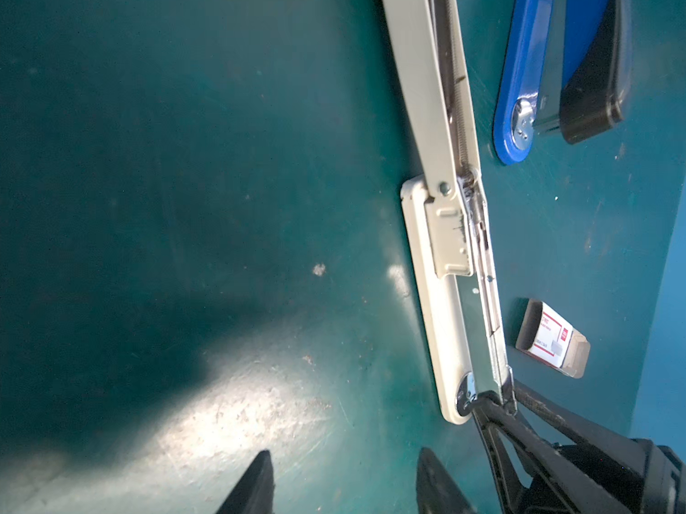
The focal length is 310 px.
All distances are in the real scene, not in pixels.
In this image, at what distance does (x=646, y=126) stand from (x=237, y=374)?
48.6 centimetres

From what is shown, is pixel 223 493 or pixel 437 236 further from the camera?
pixel 437 236

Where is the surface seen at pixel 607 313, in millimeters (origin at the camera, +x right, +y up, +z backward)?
(310, -63, -353)

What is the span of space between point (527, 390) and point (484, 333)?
2.23 inches

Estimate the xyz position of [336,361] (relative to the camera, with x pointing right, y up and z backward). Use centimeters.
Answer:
(-0.3, -4.8, -14.5)

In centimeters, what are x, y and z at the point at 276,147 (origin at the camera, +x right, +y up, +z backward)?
(-2.6, 3.9, -12.3)

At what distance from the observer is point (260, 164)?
120mm

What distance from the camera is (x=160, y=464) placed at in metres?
0.105

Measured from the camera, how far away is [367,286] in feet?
0.501

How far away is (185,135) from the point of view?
0.347ft

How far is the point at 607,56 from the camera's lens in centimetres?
15.9

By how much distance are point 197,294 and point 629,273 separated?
0.494 m

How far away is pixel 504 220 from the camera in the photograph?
0.216 m

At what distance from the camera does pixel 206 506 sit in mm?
115

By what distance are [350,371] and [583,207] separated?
275 mm

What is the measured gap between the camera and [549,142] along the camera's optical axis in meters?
0.241

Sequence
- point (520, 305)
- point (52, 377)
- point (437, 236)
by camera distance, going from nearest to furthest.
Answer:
point (52, 377)
point (437, 236)
point (520, 305)

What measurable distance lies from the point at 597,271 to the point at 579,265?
4.8 cm

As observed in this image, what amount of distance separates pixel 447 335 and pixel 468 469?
121mm

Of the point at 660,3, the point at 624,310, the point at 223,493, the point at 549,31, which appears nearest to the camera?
the point at 223,493

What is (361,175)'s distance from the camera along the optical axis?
0.146 metres

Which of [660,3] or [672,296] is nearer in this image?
[660,3]

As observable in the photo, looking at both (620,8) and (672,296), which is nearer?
(620,8)
